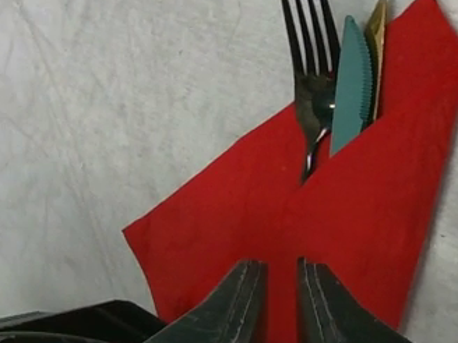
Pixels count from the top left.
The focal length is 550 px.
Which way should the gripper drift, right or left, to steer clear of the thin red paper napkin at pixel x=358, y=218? left
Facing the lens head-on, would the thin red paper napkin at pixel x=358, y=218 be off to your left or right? left
